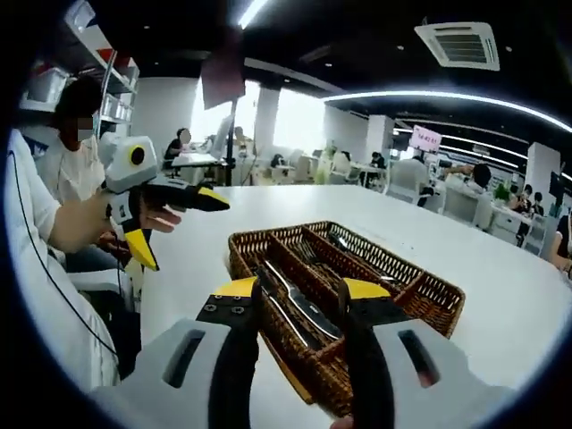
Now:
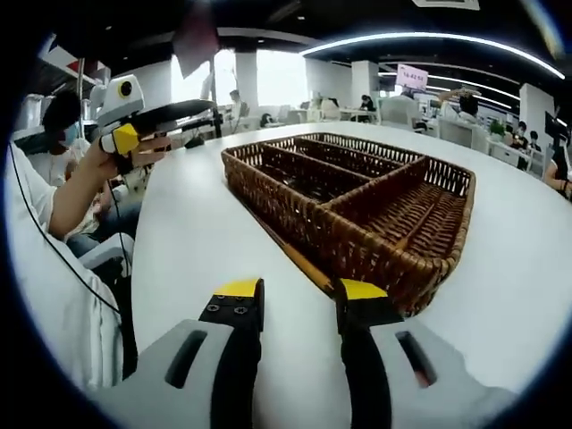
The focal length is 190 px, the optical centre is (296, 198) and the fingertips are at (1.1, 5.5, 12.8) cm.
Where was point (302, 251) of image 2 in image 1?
[294, 371]
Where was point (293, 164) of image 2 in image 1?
[297, 270]
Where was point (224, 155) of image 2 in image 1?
[231, 245]
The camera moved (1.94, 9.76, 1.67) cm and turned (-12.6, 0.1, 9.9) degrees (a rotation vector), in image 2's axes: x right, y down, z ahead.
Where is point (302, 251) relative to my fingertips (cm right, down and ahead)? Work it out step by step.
In image 1: (294, 371)
Lens distortion: too large to triangulate
Depth ≈ 15.5 cm
Right of the camera = (x − centre x) × depth ÷ focal length = (302 − 296) × 15.5 ÷ 190 = 0.5 cm
Down from the camera = (y − centre y) × depth ÷ focal length = (251 − 198) × 15.5 ÷ 190 = 4.3 cm
Offset = (right, down, depth) − fingertips = (0.5, 4.3, 15.5) − (1.1, 5.5, 12.8) = (-0.6, -1.2, 2.7) cm
Would closing now pinch that exact spot? no
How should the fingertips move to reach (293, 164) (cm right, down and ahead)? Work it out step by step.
In image 1: (297, 270)
Lens distortion: too large to triangulate
Depth ≈ 28.3 cm
Right of the camera ≈ -0.4 cm
Down from the camera ≈ -5.3 cm
Offset = (right, down, depth) − fingertips = (-0.4, -5.3, 28.3) − (1.1, 5.5, 12.8) = (-1.5, -10.8, 15.5) cm
Would closing now pinch that exact spot? no
